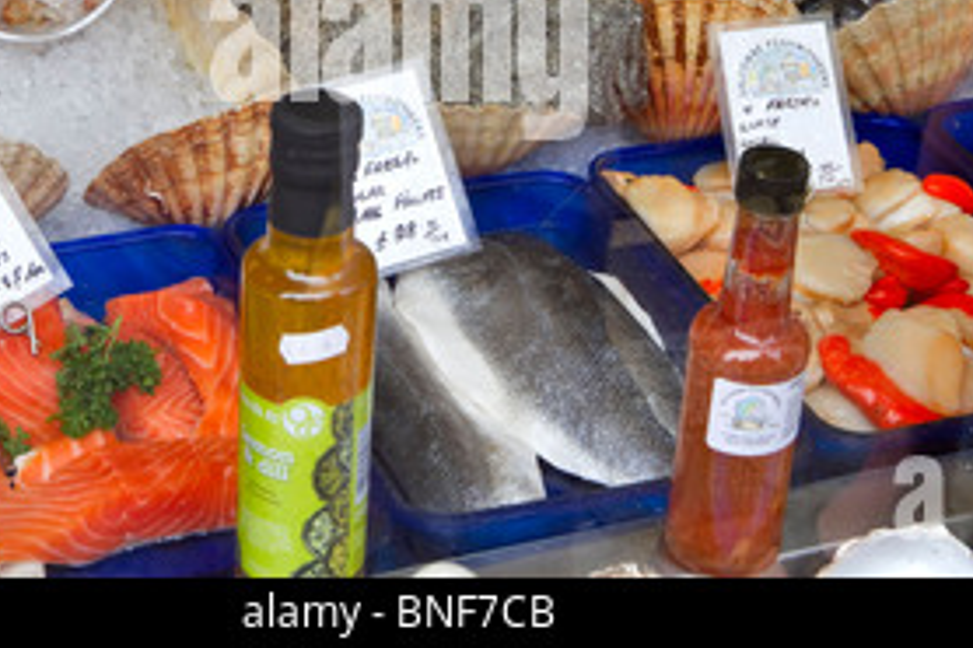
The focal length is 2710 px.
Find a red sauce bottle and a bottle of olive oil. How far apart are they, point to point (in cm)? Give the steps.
Red sauce bottle: pixel (743, 387), depth: about 115.2 cm
Bottle of olive oil: pixel (306, 355), depth: about 107.8 cm
Offset in the image plane: about 18.4 cm
Depth offset = 115.2 - 107.8 = 7.4 cm
Total distance = sqrt(offset in the image plane^2 + depth offset^2) = sqrt(18.4^2 + 7.4^2) = 19.8 cm
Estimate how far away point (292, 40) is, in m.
1.519
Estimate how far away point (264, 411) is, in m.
1.091
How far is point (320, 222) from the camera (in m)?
1.053
